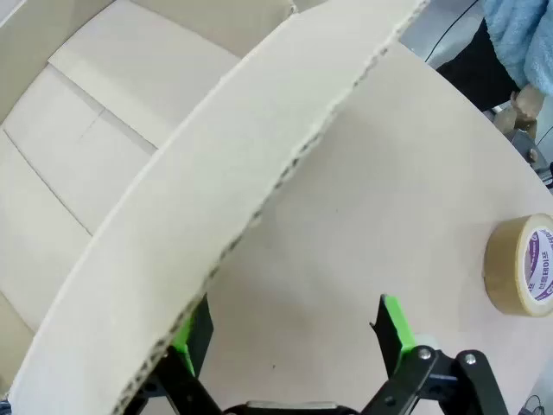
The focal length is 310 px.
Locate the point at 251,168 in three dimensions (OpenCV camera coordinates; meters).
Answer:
(-0.012, -0.023, 0.149)

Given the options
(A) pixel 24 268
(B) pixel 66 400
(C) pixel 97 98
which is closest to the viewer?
(B) pixel 66 400

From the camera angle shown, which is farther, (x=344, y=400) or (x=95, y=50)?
(x=95, y=50)

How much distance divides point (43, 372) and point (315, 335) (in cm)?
20.9

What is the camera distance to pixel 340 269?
0.258 metres

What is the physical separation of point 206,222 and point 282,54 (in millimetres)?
109

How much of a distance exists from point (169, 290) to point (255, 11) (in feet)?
0.704

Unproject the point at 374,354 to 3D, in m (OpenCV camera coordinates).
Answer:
(0.088, 0.126, 0.249)

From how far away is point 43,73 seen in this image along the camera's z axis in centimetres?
25.9

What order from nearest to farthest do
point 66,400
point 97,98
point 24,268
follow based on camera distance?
point 66,400 < point 24,268 < point 97,98

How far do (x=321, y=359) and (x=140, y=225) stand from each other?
0.618ft

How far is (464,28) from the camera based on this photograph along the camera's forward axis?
1.474 metres

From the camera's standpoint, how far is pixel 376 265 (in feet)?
0.860

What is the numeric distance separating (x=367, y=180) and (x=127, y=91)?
0.249 metres

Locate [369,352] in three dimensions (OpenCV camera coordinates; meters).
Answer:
(0.083, 0.123, 0.249)

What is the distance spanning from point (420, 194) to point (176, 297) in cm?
24.3

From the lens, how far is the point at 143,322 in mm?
131

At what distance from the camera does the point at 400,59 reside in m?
0.303

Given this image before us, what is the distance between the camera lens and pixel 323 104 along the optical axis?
15.5 cm

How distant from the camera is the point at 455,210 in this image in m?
0.280

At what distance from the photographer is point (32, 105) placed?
252mm

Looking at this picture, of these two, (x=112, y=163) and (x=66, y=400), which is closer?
(x=66, y=400)

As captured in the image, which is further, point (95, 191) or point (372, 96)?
point (372, 96)
